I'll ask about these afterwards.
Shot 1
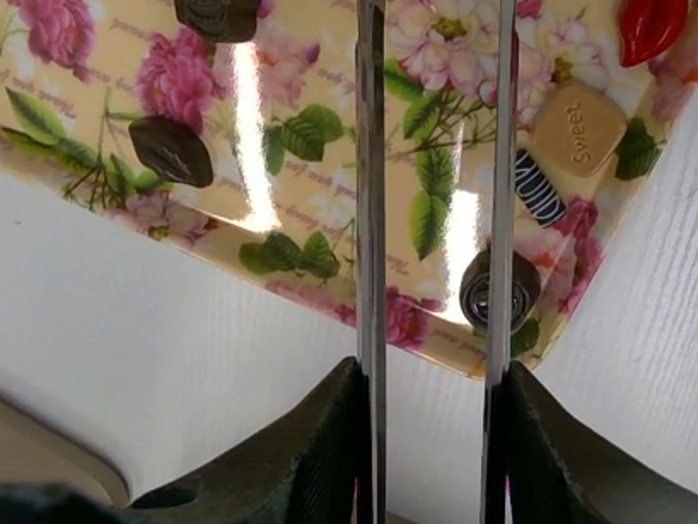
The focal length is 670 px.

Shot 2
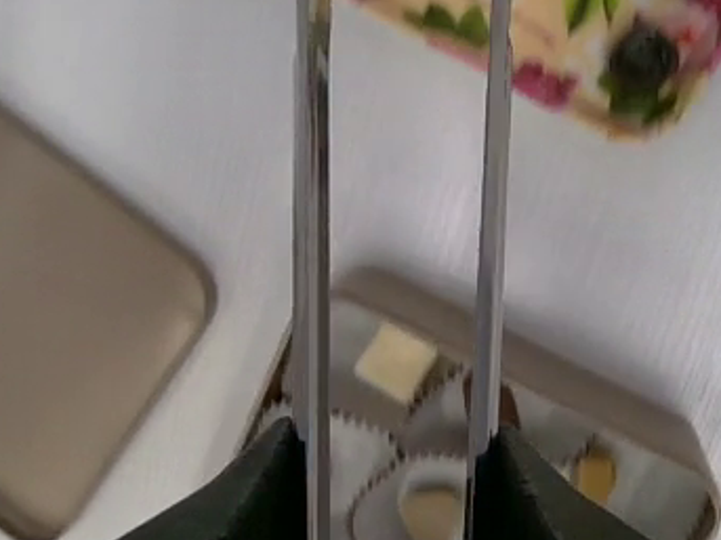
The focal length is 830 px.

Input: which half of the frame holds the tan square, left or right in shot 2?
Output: left
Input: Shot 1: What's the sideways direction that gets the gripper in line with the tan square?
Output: right
